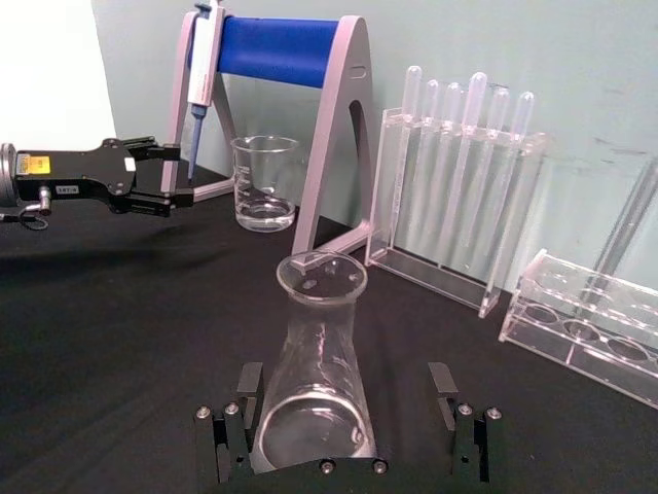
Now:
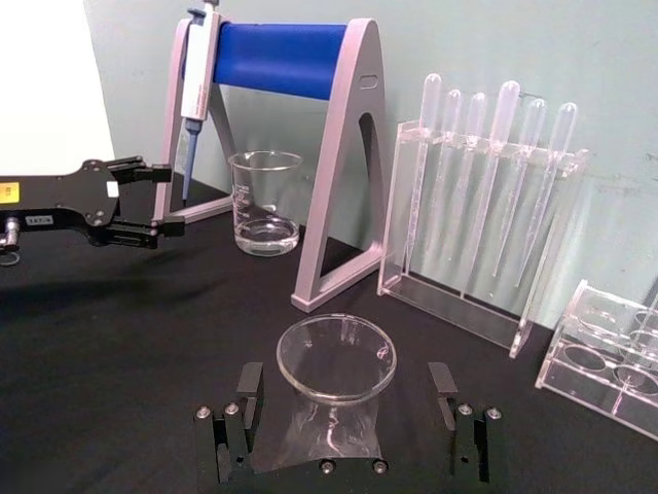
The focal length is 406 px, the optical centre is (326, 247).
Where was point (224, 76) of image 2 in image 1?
[227, 66]
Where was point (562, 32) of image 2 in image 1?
[526, 30]
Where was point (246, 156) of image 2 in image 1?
[246, 140]
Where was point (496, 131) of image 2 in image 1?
[467, 116]
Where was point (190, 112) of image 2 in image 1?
[196, 98]
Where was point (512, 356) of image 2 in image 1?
[481, 316]
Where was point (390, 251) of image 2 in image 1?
[377, 228]
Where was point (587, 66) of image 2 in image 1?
[546, 61]
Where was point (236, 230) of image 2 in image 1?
[238, 208]
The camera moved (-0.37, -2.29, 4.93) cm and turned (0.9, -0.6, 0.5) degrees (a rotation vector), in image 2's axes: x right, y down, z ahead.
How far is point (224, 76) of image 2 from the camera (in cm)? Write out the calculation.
In image 1: (227, 66)
Lens distortion: small
Corrected for the turn = (227, 66) rotated by (-0.9, 0.6, -0.5) degrees = (231, 75)
Shift in x = 231 - 224 = 7 px, too small to triangulate
Estimated depth ≈ 47.0 cm
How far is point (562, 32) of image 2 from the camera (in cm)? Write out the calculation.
In image 1: (526, 30)
Lens distortion: small
Corrected for the turn = (526, 30) rotated by (-0.9, 0.6, -0.5) degrees = (528, 35)
Shift in x = 528 - 562 = -34 px
Pixels from centre = 528 - 326 = 202 px
Depth = (focal length · move right - pixels from centre · move ahead) / shift = (406 · (-0.37) - 202 · 4.93) / (-34) = (-150.22 - 995.86) / (-34) = -1146.08 / (-34) = 33.7 cm
